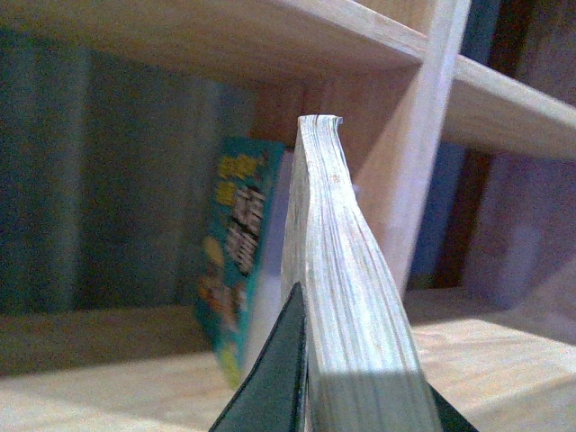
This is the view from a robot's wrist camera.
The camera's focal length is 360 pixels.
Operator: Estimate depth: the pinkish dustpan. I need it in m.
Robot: not visible
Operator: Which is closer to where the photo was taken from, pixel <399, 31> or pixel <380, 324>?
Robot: pixel <380, 324>
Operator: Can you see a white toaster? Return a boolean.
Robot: false
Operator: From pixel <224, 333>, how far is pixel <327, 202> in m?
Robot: 0.345 metres
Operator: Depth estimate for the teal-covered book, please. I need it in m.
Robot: 0.388 metres
